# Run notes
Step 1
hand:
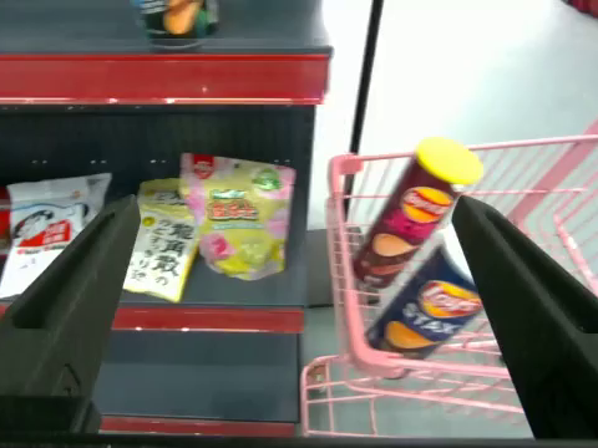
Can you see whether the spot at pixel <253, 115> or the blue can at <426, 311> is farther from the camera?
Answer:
The spot at pixel <253, 115>.
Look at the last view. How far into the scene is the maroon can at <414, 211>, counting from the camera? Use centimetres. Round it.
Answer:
47 centimeters.
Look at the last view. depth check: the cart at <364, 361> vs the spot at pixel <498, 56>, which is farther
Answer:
The spot at pixel <498, 56>.
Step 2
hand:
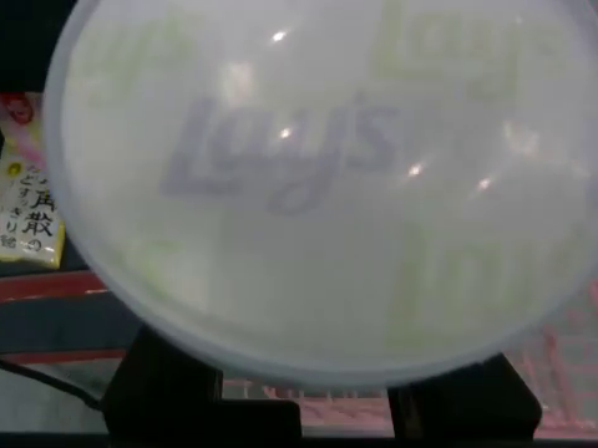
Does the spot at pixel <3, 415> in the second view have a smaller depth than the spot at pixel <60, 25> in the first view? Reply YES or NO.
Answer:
NO.
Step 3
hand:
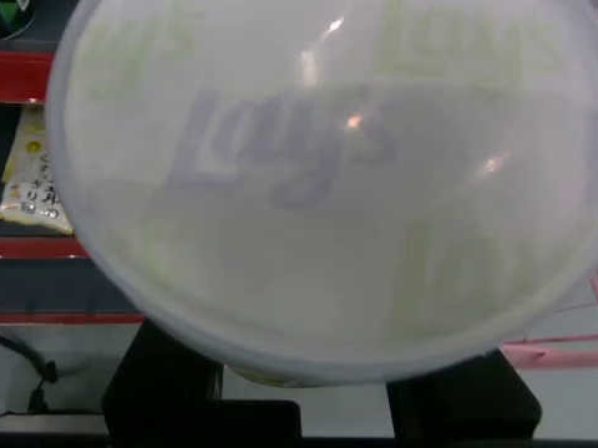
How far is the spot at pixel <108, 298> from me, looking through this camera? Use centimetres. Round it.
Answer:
100 centimeters.
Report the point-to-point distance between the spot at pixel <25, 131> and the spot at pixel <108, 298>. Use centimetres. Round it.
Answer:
47 centimeters.
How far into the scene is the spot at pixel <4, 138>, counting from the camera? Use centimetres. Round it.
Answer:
70 centimeters.
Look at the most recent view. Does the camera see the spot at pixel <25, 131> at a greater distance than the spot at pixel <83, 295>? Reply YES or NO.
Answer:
NO.
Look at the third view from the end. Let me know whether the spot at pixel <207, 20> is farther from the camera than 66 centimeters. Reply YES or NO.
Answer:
NO.
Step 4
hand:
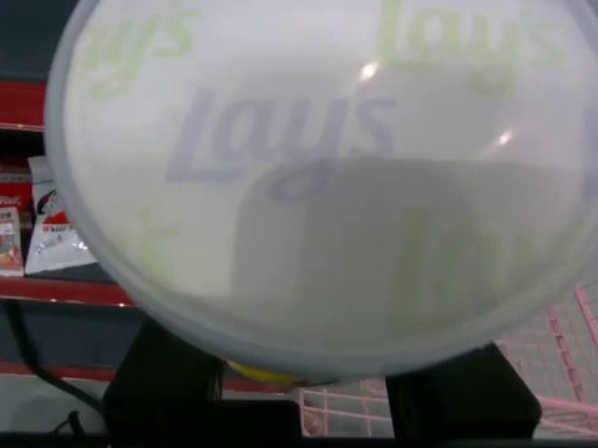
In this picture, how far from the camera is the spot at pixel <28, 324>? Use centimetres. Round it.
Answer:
98 centimeters.
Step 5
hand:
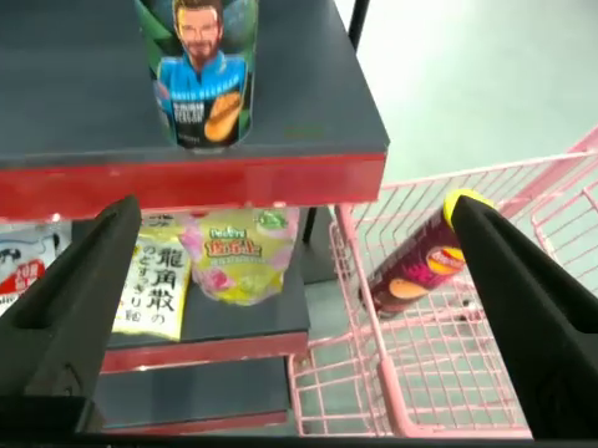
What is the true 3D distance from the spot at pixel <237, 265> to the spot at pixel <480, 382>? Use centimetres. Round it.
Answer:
81 centimeters.
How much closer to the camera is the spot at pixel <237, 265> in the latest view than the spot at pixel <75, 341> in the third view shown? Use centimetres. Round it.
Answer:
46 centimeters.
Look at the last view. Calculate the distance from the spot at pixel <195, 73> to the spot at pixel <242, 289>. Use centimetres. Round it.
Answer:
44 centimeters.
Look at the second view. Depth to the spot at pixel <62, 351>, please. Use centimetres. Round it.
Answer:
89 centimeters.
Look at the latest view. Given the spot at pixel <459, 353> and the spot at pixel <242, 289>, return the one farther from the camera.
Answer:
The spot at pixel <459, 353>.
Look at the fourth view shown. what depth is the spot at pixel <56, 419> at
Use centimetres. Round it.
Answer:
97 centimeters.
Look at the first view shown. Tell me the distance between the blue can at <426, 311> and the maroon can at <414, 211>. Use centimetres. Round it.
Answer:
13 centimeters.
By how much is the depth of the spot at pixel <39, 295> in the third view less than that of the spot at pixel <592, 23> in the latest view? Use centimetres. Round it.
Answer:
141 centimeters.
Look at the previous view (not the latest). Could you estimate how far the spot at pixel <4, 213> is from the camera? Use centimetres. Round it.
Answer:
66 centimeters.
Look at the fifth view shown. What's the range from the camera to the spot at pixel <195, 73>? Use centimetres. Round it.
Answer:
22 centimeters.
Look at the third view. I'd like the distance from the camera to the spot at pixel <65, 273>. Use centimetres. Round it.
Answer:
100 centimeters.
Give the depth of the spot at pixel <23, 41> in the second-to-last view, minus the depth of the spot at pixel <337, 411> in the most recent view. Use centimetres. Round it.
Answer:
-66 centimeters.
